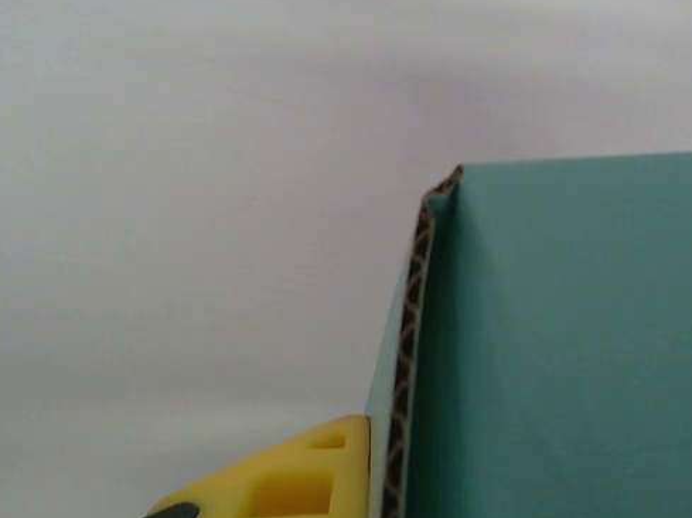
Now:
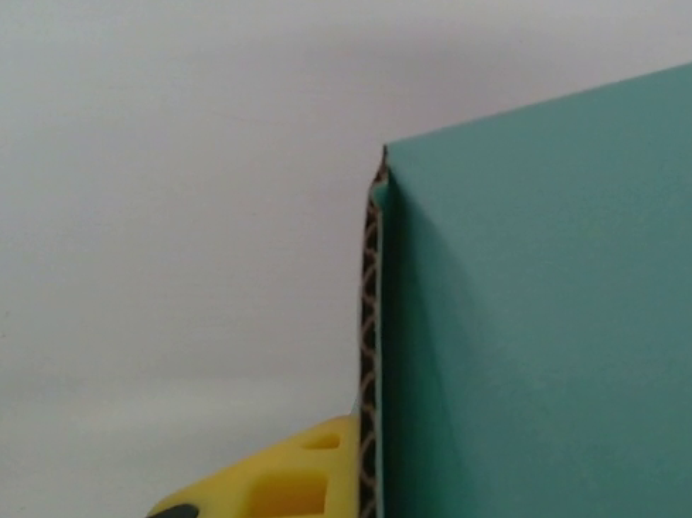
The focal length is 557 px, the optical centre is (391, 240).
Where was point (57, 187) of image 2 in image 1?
[45, 144]
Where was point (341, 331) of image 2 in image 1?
[336, 332]
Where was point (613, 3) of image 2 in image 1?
[663, 12]
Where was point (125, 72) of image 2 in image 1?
[134, 30]
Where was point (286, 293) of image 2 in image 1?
[280, 284]
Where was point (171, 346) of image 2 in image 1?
[149, 328]
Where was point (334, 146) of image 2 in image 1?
[350, 131]
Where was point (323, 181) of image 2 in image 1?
[334, 168]
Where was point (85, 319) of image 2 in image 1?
[58, 289]
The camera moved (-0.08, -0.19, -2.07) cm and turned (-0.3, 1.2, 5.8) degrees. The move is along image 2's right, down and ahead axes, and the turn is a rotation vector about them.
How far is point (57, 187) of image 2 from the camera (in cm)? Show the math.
In image 1: (45, 144)
Lens distortion: small
Corrected for the turn = (45, 144) rotated by (0.3, -1.2, -5.8) degrees = (20, 176)
Shift in x = 20 - 57 = -37 px
Pixels from centre = 20 - 391 = -371 px
Depth = (focal length × move right - pixels from centre × move ahead) / shift = (557 × (-0.08) - (-371) × (-2.07)) / (-37) = (-44.56 - 767.97) / (-37) = -812.53 / (-37) = 22.0 cm
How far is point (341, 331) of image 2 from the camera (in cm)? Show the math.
In image 1: (336, 332)
Lens distortion: small
Corrected for the turn = (336, 332) rotated by (0.3, -1.2, -5.8) degrees = (334, 335)
Shift in x = 334 - 341 = -7 px, too small to triangulate
Depth by eye ≈ 22.9 cm
